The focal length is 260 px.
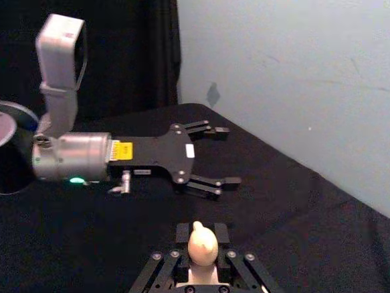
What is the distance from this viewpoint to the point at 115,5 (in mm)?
761

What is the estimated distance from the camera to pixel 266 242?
35.6cm

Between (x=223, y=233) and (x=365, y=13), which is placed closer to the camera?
(x=223, y=233)

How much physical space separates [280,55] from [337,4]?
13.2 centimetres

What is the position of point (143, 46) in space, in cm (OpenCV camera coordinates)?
(-16.7, -32.4, 84.6)

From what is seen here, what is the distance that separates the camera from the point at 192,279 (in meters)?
0.144

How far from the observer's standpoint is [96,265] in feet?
1.040

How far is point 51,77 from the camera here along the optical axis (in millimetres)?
190

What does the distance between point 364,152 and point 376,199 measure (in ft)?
0.250

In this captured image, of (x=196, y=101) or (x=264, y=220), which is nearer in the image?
(x=264, y=220)

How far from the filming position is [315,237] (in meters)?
0.364

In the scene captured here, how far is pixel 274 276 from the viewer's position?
0.312 m

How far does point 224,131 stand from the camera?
1.112 feet

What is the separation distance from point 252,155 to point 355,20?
0.287 metres

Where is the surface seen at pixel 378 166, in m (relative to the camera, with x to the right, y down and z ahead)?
(0.277, 0.030, 0.401)

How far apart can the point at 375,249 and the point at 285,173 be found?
0.602 ft

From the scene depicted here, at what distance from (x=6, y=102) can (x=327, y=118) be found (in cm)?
47.4

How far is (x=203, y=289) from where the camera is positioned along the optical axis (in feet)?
0.318

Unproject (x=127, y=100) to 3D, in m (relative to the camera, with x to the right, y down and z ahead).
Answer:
(-0.229, -0.158, 0.897)

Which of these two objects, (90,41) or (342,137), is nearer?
(342,137)

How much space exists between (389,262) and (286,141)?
27.7 cm

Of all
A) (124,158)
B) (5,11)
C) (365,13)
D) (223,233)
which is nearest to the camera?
(223,233)

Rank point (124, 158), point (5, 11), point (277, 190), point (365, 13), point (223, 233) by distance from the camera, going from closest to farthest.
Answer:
point (223, 233)
point (124, 158)
point (365, 13)
point (277, 190)
point (5, 11)
